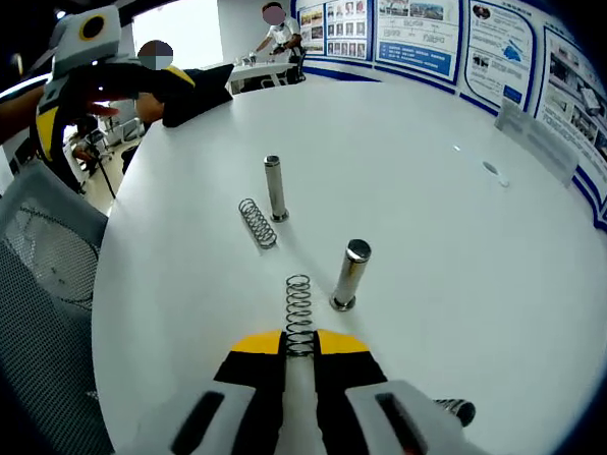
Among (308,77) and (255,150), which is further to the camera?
(308,77)

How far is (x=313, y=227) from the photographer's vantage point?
0.180 meters

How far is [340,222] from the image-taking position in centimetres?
18.3

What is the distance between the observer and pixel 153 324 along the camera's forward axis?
118 mm

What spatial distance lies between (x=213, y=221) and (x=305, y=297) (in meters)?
0.112

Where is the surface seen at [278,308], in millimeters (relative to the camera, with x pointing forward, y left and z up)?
(131, 16, -53)

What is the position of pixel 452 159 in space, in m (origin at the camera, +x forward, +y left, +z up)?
(0.276, -0.243, 0.112)

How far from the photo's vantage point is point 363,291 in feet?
0.454

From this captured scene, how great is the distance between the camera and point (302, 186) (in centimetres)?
21.9

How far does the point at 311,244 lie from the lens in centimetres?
16.7

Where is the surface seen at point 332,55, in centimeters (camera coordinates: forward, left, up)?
(263.6, -47.8, 279.3)

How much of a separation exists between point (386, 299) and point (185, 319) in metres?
0.139

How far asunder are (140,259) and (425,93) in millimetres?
1139

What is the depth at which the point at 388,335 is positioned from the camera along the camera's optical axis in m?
0.115

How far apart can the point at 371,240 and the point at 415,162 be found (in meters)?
0.167

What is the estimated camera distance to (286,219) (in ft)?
0.613

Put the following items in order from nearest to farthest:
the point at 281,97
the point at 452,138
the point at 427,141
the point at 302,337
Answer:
the point at 302,337
the point at 427,141
the point at 452,138
the point at 281,97

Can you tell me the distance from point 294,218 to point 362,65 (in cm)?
316.6

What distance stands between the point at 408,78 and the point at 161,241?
2.693 metres

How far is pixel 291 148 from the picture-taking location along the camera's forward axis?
28.2 cm

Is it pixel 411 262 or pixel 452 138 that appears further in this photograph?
pixel 452 138

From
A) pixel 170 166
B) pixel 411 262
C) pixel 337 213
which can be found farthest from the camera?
pixel 170 166

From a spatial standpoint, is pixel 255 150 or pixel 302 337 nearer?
pixel 302 337
